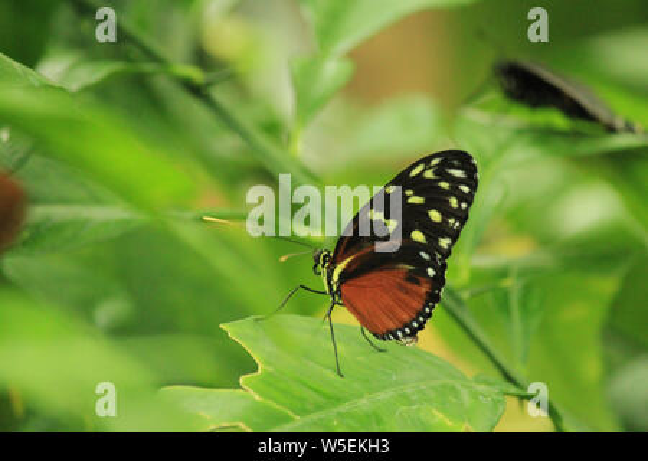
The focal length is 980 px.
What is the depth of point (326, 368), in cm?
19.7
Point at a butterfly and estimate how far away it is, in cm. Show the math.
Position in the image: (415, 257)
Endpoints: (337, 372), (464, 153)
Span in pixels = √((464 - 337)² + (372 - 153)²) = 253 px
Physical span ≈ 5.8 cm
Depth = focal length × physical span / span in pixels = 980 × 5.8 / 253 = 22.5 cm
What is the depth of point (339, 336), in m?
0.205
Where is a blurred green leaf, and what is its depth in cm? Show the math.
Position in the image: (357, 391)
Endpoints: (182, 394), (501, 408)
Span in pixels = √((501 - 182)² + (408 - 394)²) = 319 px
Physical span ≈ 6.3 cm
Depth = focal length × physical span / span in pixels = 980 × 6.3 / 319 = 19.4 cm
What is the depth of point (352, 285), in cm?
23.0
